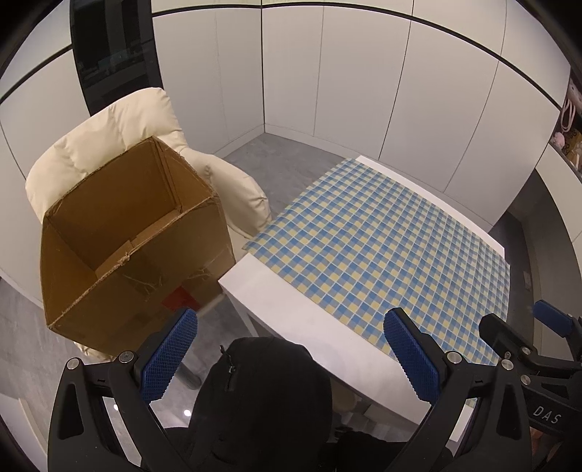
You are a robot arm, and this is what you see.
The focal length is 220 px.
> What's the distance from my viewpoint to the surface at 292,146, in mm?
About 1458 millimeters
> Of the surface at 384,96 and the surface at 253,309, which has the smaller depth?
The surface at 253,309
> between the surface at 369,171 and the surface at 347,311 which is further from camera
The surface at 369,171
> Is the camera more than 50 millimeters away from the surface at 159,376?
Yes
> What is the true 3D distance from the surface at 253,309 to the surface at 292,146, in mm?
About 1371 millimeters
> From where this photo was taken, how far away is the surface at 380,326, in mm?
About 330 millimeters
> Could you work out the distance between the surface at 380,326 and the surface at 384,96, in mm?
About 1177 millimeters
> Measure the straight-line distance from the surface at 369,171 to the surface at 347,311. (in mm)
About 408 millimeters
